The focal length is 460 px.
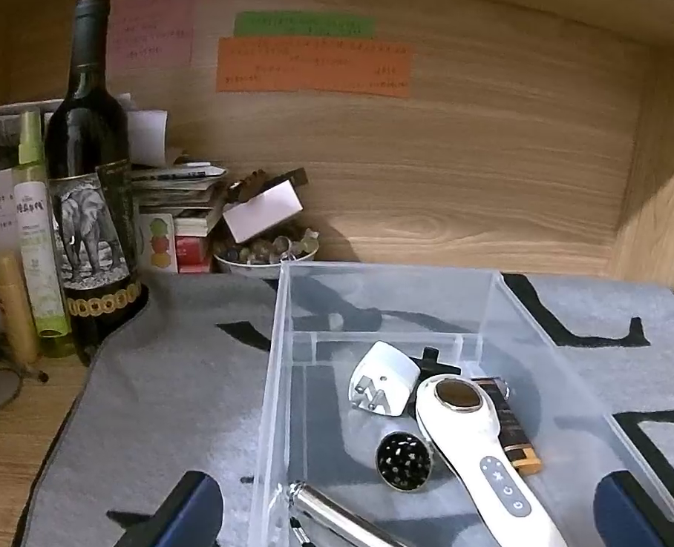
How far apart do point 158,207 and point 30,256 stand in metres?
0.124

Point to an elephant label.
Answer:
[93,194]

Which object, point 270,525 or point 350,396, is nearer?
point 270,525

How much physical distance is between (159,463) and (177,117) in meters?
0.365

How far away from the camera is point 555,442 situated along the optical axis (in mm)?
216

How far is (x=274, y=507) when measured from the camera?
0.150 meters

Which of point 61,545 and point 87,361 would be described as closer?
point 61,545

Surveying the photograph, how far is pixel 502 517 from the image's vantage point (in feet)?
0.609

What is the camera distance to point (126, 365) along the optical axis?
319 mm

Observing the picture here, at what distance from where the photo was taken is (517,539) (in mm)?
173

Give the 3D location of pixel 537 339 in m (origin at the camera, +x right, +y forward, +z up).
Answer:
(0.119, 0.251, -0.037)

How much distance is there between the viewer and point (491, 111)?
19.34 inches

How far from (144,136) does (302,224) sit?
0.220 meters

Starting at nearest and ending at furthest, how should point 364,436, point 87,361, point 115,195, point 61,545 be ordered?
point 61,545
point 364,436
point 115,195
point 87,361

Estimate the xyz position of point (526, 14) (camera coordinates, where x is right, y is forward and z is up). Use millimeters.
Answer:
(204, 442, 317)

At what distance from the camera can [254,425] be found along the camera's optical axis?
0.274 metres

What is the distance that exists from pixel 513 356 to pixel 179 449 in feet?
0.735

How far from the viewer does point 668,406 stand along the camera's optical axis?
289mm
